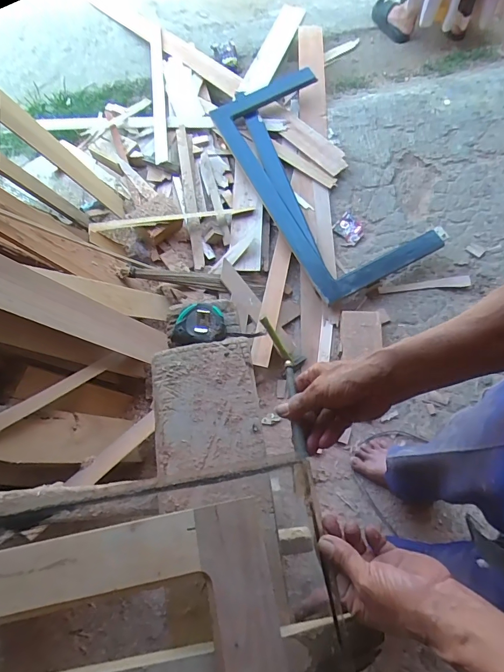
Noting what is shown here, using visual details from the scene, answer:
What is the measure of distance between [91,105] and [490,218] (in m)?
1.665

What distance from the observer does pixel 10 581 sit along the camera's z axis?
0.421 meters

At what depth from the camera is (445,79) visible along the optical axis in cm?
165.6

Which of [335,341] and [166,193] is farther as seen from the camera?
[166,193]

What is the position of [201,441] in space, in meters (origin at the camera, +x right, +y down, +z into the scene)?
(-0.063, 0.135, 0.515)

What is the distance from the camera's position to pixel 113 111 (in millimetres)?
1680

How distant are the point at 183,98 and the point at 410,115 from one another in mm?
864

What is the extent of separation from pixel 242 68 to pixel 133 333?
1.355 m

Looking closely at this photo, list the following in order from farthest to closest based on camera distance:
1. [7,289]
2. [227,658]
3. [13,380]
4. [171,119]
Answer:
[171,119] > [13,380] > [7,289] > [227,658]

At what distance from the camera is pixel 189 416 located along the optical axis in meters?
0.527

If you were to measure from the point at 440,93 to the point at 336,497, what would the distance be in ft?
5.012

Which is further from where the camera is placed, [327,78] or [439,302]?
[327,78]

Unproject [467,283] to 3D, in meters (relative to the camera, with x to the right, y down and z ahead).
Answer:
(0.697, -0.169, 1.302)

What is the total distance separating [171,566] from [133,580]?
1.56 inches

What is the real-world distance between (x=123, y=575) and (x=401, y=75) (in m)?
2.013

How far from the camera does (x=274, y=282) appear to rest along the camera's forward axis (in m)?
1.300

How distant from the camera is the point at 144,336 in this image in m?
1.132

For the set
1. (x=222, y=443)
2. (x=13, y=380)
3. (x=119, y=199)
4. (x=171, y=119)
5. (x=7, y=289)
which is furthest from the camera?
(x=171, y=119)

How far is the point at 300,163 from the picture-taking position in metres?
1.447

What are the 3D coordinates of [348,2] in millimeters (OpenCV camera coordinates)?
(439, -1507, 1822)

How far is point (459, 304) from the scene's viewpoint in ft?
4.262

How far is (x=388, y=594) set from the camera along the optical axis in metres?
0.357

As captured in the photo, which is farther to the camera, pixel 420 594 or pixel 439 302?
pixel 439 302
